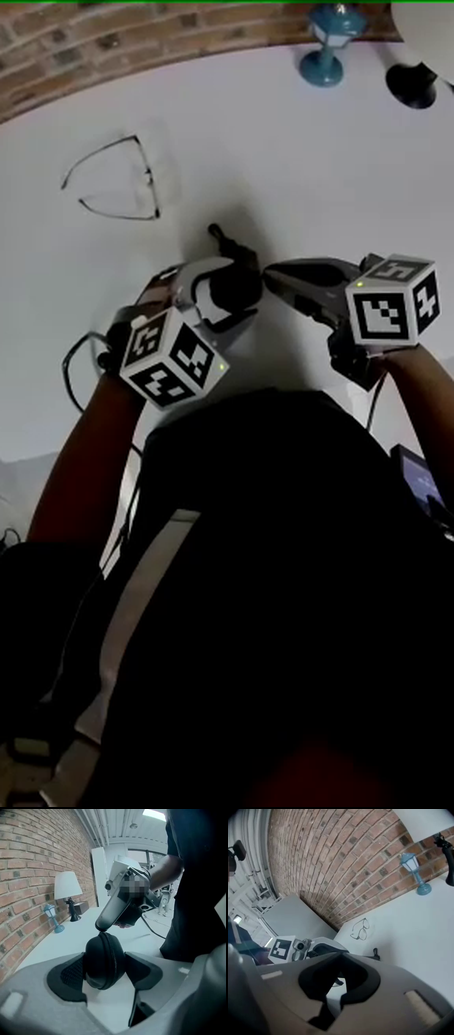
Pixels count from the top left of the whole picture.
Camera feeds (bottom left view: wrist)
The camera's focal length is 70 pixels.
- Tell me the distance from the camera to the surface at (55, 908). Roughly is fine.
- The surface at (55, 908) sits about 40 centimeters away.
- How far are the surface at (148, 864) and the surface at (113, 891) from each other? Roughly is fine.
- approx 349 centimeters
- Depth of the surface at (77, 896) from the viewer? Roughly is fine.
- Somewhere near 72 centimeters.
